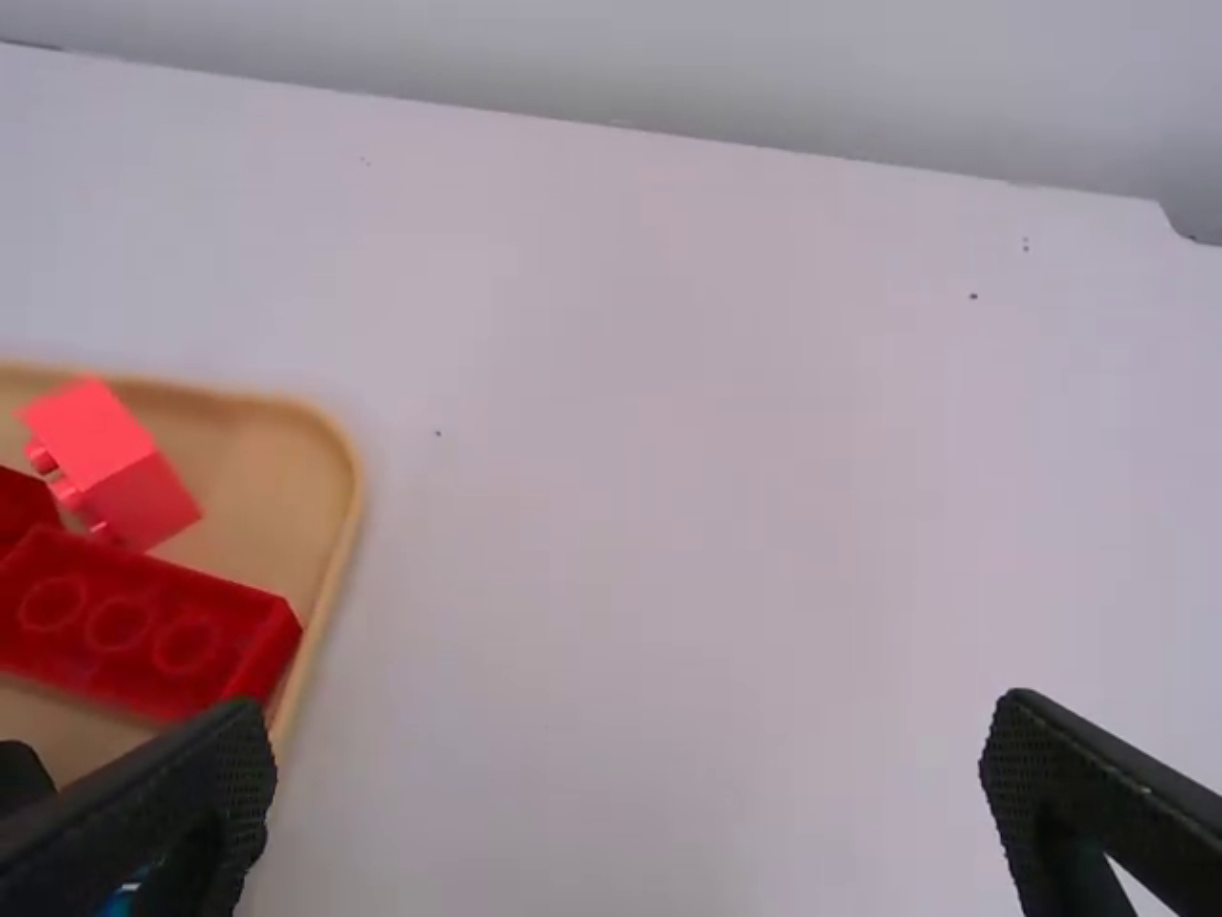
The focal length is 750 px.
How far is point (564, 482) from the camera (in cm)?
22.9
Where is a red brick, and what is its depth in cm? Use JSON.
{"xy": [144, 614], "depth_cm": 16.6}
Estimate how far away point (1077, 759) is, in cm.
7.6
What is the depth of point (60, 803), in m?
0.07
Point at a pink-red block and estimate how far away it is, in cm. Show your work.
Pixel: (121, 469)
Opposite edges: (51, 393), (158, 543)
Apparent size = sqrt((158 - 51)**2 + (543 - 393)**2) = 184 px
Physical size ~ 4.6 cm
Distance = focal length * physical size / apparent size = 750 * 4.6 / 184 = 18.7 cm
